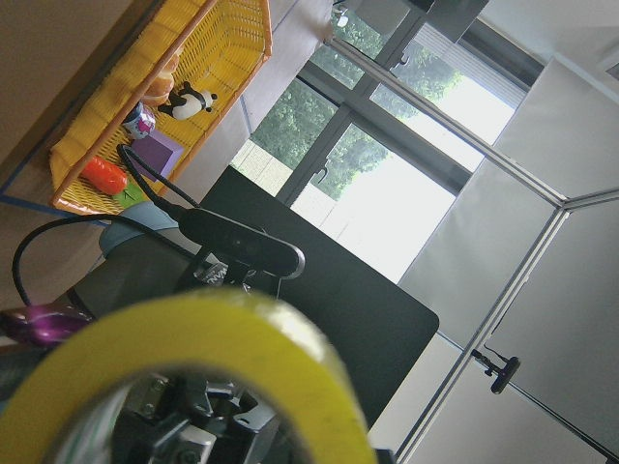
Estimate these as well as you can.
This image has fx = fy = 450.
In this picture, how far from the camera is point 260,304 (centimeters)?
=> The camera is 15.7 centimeters from point 260,304.
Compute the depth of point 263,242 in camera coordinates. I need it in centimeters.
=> I'd estimate 29.0 centimeters.
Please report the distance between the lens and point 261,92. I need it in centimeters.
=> 119.4 centimeters, roughly.
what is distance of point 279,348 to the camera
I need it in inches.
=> I'd estimate 5.9 inches.
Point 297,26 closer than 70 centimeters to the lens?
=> no
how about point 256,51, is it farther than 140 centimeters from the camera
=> no
